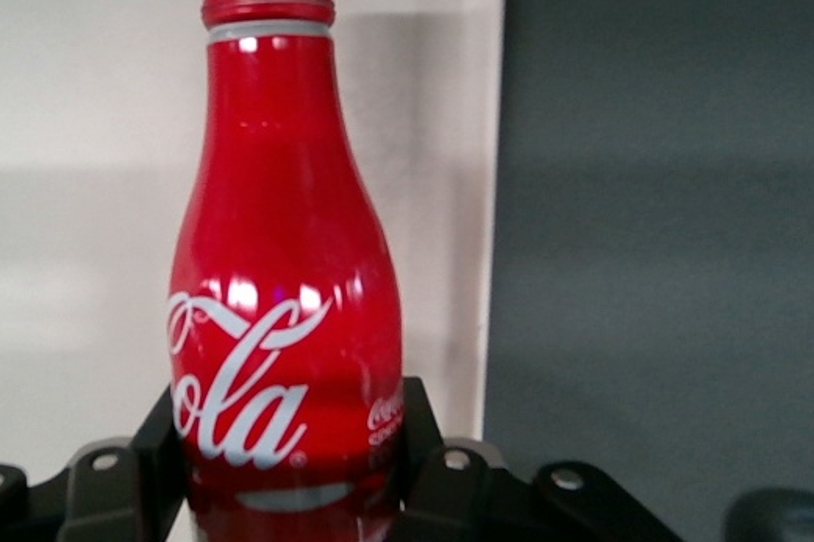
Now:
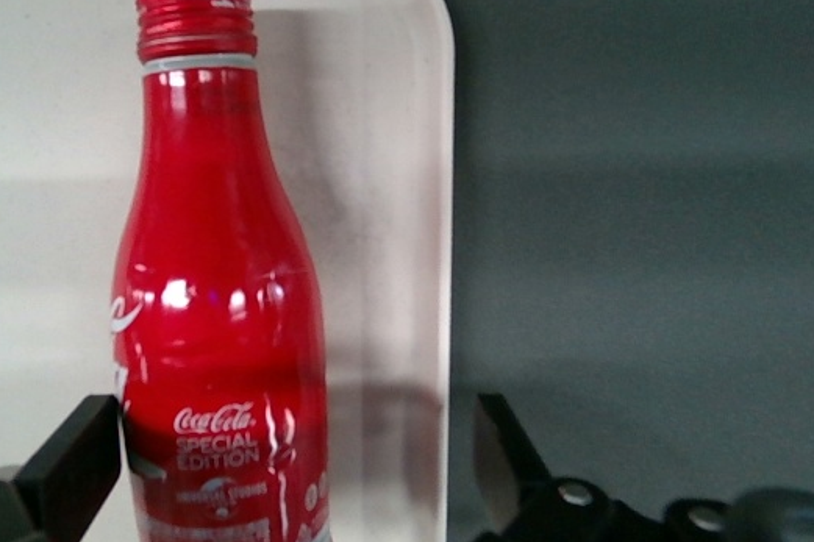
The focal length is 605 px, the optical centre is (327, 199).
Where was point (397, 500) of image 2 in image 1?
hidden
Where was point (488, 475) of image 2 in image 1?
on the gripper
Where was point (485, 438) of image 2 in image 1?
on the gripper
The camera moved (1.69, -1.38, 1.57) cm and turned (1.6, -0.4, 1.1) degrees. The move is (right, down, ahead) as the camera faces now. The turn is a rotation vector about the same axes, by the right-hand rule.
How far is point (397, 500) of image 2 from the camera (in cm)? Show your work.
Match in image 1: hidden, so can't triangulate
Depth by eye ≈ 18.5 cm
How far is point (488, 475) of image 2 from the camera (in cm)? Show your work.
Match in image 1: it moves with the camera, so can't triangulate
Depth by eye ≈ 12.3 cm
